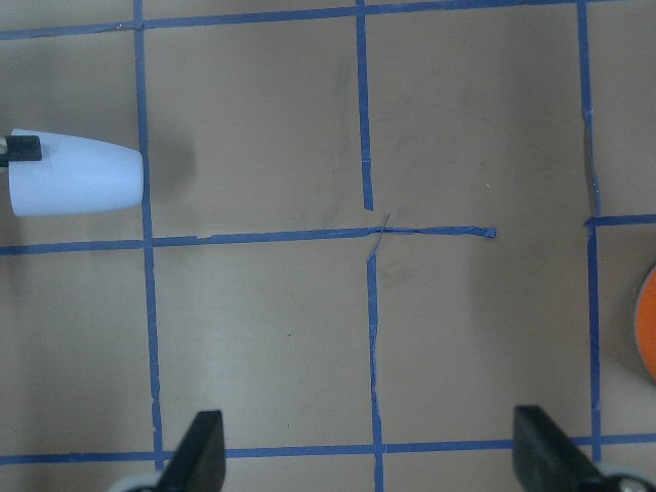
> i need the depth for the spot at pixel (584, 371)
511 millimeters
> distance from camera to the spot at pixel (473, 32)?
505 millimeters
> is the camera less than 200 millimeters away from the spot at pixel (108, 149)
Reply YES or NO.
NO
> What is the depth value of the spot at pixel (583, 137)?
504 millimeters
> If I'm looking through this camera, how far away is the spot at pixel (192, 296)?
521 millimeters
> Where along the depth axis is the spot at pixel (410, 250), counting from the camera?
512 millimeters
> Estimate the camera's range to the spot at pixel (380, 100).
509 millimeters
